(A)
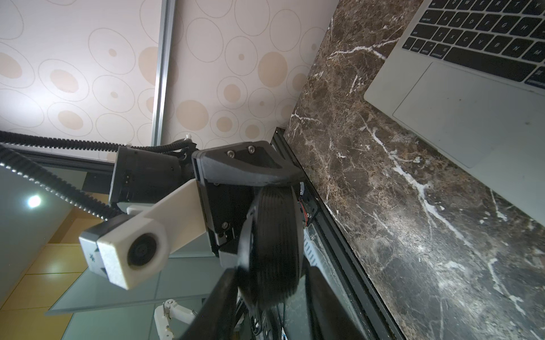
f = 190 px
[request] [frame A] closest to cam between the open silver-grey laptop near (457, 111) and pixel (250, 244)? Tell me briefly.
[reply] Pixel (250, 244) is in front.
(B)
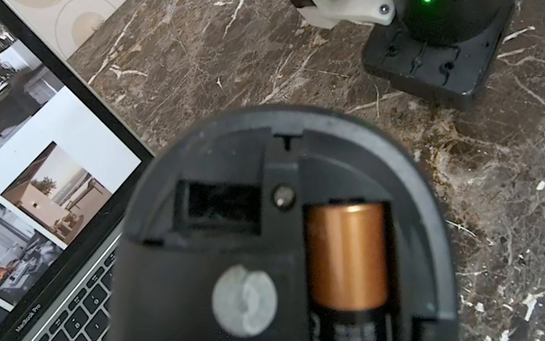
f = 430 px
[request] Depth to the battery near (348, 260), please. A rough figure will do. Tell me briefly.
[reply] Close to 70mm.
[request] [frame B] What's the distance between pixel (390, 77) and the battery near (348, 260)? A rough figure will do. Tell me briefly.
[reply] My estimate is 190mm.
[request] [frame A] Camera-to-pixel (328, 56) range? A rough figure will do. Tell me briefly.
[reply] Depth: 530mm.
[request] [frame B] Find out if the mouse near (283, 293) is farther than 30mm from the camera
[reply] Yes
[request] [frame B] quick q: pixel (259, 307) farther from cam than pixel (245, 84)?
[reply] No
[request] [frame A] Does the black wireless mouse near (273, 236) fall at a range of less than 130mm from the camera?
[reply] Yes
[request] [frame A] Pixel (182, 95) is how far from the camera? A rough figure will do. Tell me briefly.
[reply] Depth: 618mm.
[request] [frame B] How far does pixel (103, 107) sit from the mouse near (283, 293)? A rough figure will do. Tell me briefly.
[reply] Approximately 316mm.
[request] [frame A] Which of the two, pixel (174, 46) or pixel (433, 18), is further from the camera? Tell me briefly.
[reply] Probably pixel (174, 46).
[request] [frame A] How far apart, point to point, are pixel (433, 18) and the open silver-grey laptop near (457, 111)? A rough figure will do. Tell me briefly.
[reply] Somewhere around 153mm.
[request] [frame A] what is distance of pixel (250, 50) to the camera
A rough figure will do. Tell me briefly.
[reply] Estimated at 600mm.
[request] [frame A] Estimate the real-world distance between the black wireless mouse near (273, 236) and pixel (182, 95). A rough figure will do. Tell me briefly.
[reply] The distance is about 643mm.
